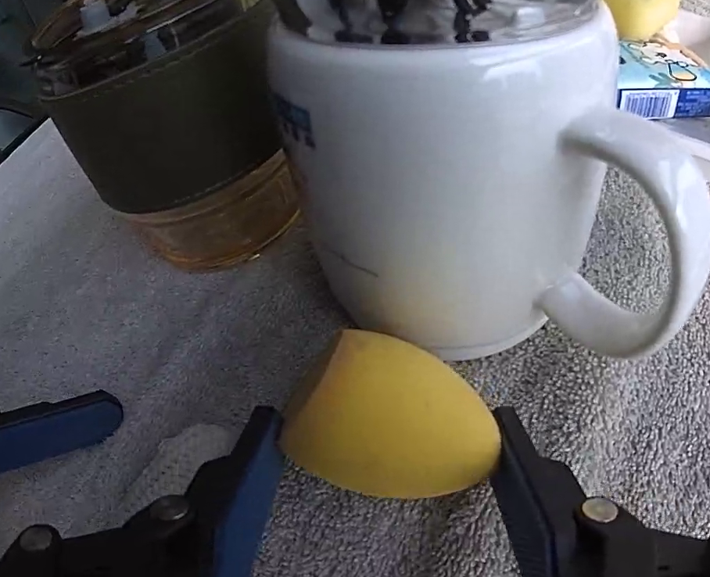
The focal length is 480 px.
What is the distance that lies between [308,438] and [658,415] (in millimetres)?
101

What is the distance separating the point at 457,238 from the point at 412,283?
0.062 feet

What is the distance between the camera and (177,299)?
0.18m

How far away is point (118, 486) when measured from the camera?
134 mm

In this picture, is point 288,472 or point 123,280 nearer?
point 288,472

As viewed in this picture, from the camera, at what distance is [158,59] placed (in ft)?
0.36

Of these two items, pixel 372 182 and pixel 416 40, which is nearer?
pixel 416 40

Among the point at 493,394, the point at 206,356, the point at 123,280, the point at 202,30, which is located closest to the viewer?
the point at 202,30

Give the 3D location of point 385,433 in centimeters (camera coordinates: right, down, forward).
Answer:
(0.6, 3.0, 9.6)

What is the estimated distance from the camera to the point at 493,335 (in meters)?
0.13

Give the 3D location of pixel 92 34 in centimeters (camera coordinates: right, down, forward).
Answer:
(-7.4, -7.0, 10.5)

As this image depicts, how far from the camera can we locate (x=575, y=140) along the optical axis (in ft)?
0.26

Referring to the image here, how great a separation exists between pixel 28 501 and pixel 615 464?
7.74 inches

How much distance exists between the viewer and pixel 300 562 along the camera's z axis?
0.11m

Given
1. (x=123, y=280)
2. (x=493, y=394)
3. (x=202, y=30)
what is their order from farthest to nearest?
(x=123, y=280) > (x=493, y=394) > (x=202, y=30)

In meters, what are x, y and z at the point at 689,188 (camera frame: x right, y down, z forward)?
(0.059, -0.018, 0.069)

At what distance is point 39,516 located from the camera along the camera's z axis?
0.424 feet

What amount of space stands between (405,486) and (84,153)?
0.451ft

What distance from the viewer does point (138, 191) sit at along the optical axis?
14.3cm

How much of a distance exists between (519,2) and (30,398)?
0.691 ft

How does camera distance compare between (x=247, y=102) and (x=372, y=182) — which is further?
(x=247, y=102)

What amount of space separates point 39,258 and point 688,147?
0.31 meters

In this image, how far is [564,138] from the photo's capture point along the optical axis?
81 mm
